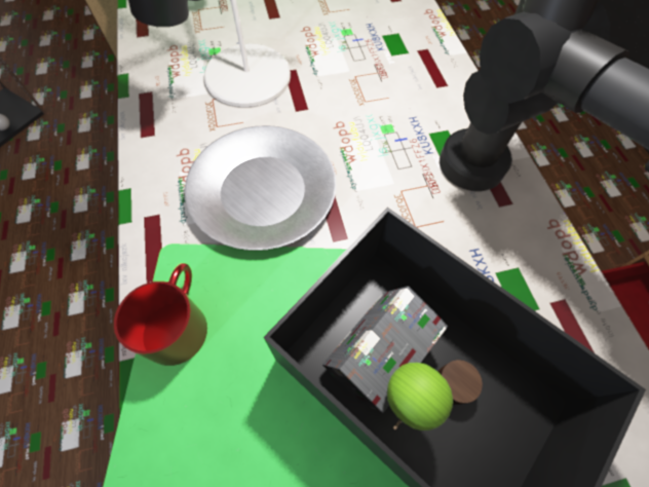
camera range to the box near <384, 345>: 16.2 in
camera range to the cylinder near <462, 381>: 17.4 in
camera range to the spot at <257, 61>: 28.0 in
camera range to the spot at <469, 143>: 22.0 in
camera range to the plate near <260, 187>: 23.5 in
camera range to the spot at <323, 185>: 23.0 in
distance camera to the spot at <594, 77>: 13.5 in
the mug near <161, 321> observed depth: 19.6 in
